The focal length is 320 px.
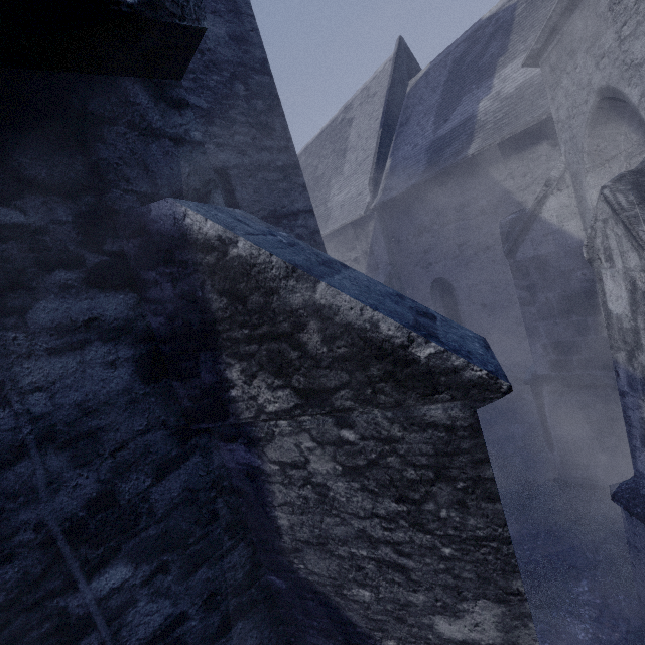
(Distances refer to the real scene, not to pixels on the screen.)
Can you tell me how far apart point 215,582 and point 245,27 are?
679cm

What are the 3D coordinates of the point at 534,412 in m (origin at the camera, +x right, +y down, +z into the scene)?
(5.99, 2.55, 9.11)

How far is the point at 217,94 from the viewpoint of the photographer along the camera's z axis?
4.63 m

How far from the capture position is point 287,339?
1581 millimetres

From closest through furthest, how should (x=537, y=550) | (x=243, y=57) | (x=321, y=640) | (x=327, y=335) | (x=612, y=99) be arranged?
(x=327, y=335)
(x=321, y=640)
(x=612, y=99)
(x=243, y=57)
(x=537, y=550)

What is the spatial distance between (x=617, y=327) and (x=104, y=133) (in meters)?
4.23

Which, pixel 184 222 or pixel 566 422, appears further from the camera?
pixel 566 422

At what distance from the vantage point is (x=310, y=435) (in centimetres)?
174

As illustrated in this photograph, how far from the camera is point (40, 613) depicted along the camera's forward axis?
5.10 ft

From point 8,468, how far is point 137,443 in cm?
53

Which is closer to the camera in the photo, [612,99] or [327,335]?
[327,335]

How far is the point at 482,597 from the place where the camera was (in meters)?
1.59

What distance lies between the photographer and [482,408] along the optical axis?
33.3 feet

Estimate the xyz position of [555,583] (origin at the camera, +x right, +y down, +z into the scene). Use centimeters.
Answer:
(340, 380, 470)

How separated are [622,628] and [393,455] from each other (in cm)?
547

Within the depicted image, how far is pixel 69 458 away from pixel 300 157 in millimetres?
21124

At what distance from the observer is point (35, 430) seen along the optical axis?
1.58 m

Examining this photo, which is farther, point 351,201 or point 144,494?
point 351,201

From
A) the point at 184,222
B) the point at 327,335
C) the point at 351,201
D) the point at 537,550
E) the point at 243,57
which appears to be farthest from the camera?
the point at 351,201

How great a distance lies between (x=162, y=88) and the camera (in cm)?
200

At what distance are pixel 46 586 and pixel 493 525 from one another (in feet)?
7.07

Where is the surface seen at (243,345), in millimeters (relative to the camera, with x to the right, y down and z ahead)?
(-412, 118, 1680)

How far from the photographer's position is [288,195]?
5195 mm
